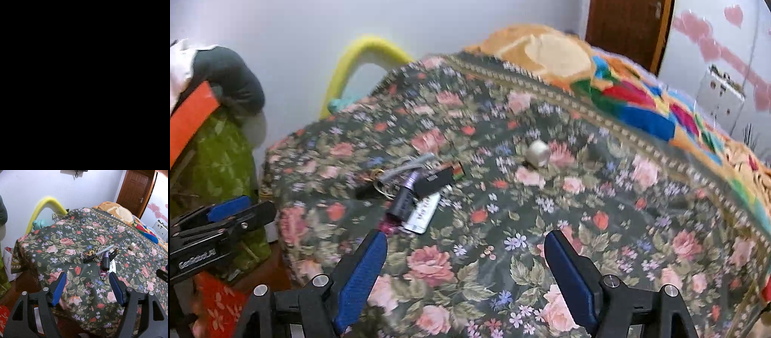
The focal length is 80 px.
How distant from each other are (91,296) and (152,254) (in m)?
0.45

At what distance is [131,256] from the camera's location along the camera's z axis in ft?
1.12

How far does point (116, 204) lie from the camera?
625mm

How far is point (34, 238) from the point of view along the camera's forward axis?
298mm

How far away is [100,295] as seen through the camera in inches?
8.21

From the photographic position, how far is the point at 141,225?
73.4cm

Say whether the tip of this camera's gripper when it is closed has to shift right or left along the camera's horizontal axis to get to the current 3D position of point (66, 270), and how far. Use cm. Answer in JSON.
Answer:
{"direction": "left", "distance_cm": 5.7}

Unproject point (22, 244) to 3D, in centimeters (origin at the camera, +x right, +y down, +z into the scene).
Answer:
(-24.8, -3.6, 25.0)

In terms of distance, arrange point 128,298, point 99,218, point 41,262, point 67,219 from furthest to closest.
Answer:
1. point 99,218
2. point 67,219
3. point 41,262
4. point 128,298

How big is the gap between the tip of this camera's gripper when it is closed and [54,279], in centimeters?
11.4

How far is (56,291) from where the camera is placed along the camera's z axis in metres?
0.08

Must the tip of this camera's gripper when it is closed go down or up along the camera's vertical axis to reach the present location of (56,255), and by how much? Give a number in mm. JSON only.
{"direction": "up", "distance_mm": 30}

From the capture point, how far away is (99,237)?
1.185ft

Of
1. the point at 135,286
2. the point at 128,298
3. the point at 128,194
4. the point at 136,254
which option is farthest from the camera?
the point at 128,194

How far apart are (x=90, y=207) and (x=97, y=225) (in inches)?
51.38

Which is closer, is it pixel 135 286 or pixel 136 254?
pixel 135 286

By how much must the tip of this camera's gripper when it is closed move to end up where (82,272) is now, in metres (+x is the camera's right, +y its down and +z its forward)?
(-0.011, 0.027, 0.123)

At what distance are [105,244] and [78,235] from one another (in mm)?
130

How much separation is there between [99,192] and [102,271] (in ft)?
5.94

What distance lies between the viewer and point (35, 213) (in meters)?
0.69

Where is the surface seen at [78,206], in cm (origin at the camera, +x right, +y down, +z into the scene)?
(-10.2, -83.9, 123.0)

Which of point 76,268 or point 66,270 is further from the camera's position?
point 76,268

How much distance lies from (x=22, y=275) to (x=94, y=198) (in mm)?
1805

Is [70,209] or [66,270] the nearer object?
[66,270]

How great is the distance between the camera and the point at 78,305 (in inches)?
7.60

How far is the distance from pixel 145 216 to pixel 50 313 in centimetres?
226.8

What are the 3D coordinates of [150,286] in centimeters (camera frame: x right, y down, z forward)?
(29.0, 14.6, 23.4)
